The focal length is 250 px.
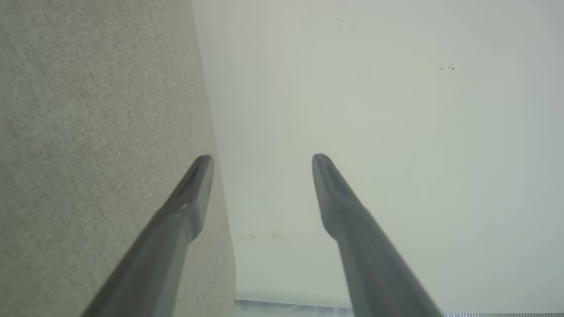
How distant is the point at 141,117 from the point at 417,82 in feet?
1.992

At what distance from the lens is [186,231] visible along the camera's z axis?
0.078 m

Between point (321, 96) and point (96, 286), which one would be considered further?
point (321, 96)

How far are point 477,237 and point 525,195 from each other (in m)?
0.191

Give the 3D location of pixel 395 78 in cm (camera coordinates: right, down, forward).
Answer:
(26.6, -18.8, 59.0)

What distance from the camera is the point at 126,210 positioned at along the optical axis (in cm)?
18.4

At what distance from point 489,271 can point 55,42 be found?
3.964ft

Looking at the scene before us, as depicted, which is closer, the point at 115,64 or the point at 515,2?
the point at 115,64

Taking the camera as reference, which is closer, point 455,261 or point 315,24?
point 315,24

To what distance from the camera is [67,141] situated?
0.133 m

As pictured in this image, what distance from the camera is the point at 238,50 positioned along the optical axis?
1.841 feet

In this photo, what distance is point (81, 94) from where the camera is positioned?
139mm

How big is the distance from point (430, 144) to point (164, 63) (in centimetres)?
69.5

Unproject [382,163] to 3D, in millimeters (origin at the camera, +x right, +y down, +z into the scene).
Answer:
(288, 15, 734)

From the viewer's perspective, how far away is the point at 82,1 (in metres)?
0.134

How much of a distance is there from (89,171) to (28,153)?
1.51 inches

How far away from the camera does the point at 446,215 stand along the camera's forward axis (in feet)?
2.720

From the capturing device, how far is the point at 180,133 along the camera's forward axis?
264 millimetres

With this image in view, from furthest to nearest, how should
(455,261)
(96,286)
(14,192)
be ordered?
(455,261) > (96,286) > (14,192)

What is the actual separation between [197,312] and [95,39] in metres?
0.326

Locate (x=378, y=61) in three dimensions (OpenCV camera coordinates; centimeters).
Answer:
(22.0, -22.2, 56.9)

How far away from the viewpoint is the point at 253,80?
601 mm

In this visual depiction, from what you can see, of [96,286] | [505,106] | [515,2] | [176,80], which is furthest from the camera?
[505,106]
